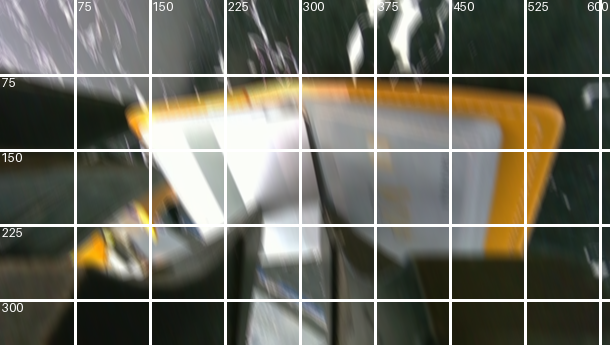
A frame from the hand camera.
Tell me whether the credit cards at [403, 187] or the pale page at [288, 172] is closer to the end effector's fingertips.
the pale page
